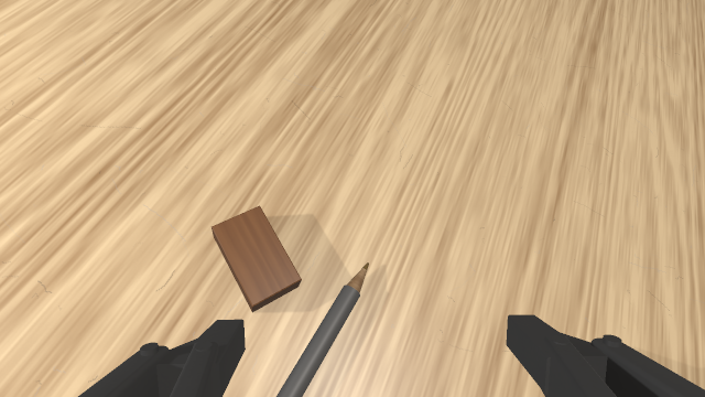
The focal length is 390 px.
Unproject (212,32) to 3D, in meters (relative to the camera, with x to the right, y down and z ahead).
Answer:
(-0.114, -0.135, 0.314)

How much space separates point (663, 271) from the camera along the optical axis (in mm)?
312

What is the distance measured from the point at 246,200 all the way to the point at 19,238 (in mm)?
124

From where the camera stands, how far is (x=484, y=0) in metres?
0.425

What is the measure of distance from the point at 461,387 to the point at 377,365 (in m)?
0.054

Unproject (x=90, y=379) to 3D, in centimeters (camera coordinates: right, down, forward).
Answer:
(-13.2, 9.1, 19.5)

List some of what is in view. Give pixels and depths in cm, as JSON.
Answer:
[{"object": "block", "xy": [256, 258], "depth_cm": 22.2}, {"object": "marker", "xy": [323, 338], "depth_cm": 21.8}]

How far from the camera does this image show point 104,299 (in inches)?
8.35

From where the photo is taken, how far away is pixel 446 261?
0.271 meters

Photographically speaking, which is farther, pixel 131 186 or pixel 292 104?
pixel 292 104

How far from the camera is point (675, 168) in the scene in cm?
37.3

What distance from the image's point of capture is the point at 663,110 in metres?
0.411

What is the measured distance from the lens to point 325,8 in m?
0.359

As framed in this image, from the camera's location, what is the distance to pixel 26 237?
0.217m

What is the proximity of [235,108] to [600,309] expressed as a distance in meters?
0.307

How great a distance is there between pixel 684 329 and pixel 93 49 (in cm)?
48.7

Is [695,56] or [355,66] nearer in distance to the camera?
[355,66]

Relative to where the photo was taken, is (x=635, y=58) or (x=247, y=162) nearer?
(x=247, y=162)
